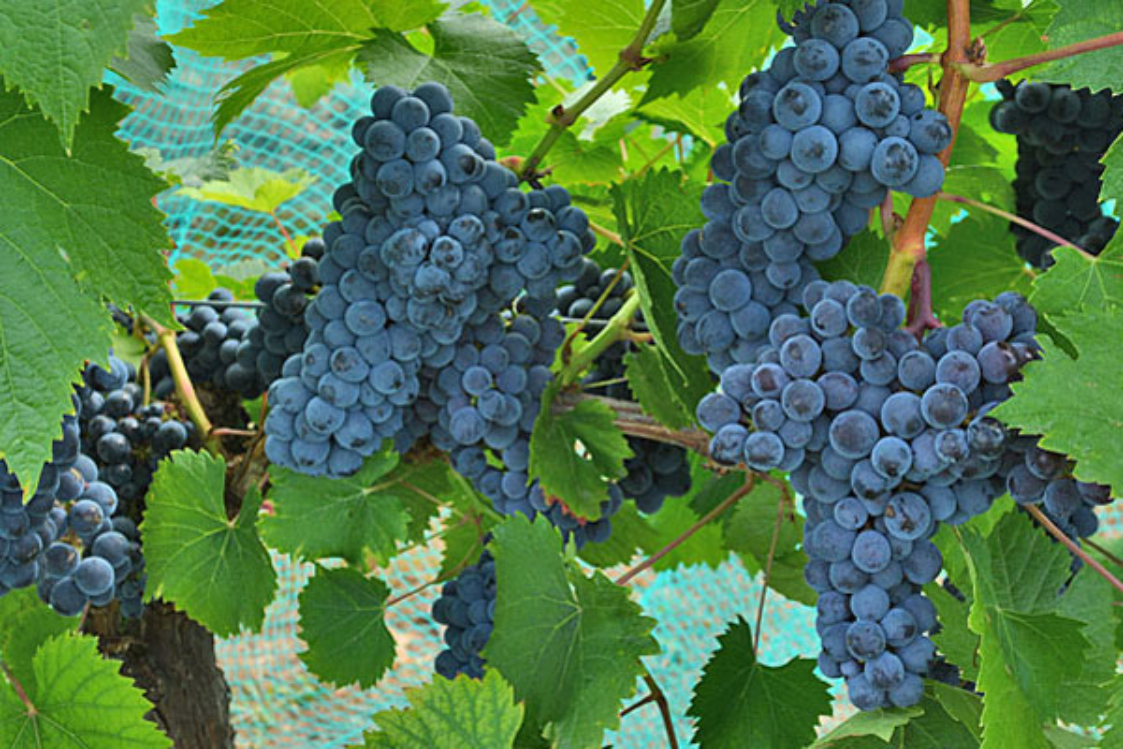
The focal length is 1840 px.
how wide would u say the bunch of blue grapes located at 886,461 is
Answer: About 14.1 centimetres.
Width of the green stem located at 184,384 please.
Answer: About 0.8 centimetres.
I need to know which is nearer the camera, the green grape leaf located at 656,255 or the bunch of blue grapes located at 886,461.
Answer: The bunch of blue grapes.
